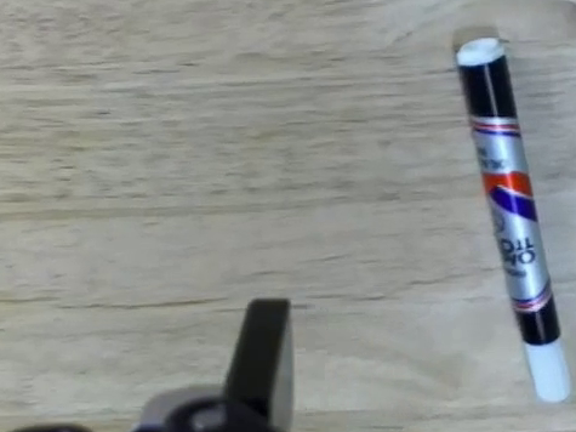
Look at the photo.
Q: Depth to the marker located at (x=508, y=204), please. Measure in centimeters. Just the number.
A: 30.7
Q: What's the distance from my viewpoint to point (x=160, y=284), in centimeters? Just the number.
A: 35.1
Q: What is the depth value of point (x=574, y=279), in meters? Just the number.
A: 0.333
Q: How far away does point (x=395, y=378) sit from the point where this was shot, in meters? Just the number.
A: 0.360
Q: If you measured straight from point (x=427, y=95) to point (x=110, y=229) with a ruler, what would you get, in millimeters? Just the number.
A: 129
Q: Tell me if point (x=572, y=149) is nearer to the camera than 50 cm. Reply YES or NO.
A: YES
